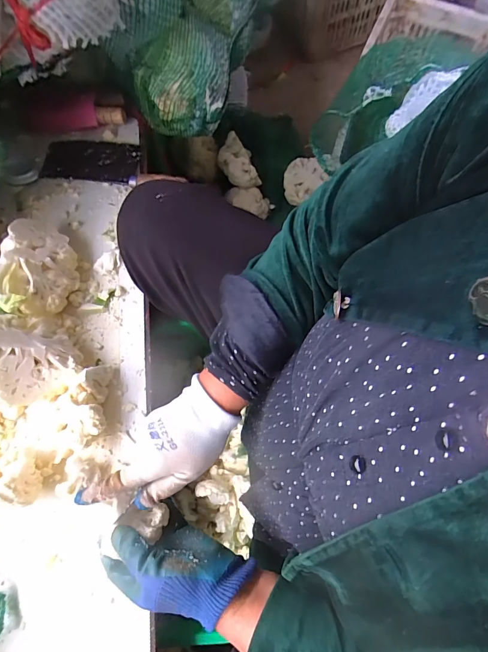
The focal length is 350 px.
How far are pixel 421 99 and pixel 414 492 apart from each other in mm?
691

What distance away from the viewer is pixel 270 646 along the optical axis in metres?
0.264

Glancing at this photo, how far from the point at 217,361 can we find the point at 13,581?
453mm

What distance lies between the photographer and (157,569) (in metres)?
0.293

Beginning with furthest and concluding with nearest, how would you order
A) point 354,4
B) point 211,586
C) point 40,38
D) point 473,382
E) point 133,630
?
point 354,4 > point 40,38 > point 133,630 > point 211,586 > point 473,382

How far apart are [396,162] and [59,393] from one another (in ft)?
1.637

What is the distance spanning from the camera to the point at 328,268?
0.334 meters

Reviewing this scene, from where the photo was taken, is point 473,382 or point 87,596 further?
point 87,596

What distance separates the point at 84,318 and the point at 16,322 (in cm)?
9.5

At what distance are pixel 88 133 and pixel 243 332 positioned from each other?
0.562m

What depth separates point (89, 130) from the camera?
0.700 meters

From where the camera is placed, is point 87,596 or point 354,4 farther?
point 354,4

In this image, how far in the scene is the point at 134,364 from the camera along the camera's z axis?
1.783 ft

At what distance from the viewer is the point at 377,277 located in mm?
248

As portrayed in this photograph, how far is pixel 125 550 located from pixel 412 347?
319 millimetres

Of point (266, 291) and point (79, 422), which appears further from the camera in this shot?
point (79, 422)

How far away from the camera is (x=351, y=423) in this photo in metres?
0.227

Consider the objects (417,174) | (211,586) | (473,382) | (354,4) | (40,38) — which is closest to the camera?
(473,382)

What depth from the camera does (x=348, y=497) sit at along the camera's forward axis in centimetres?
22.2

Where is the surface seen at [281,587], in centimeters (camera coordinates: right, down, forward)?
(3.7, 26.0, 30.1)

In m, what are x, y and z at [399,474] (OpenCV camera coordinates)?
(0.096, 0.095, 0.200)

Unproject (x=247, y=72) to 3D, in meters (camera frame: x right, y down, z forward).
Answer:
(0.011, -0.782, 1.268)

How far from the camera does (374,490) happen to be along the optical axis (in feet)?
0.688
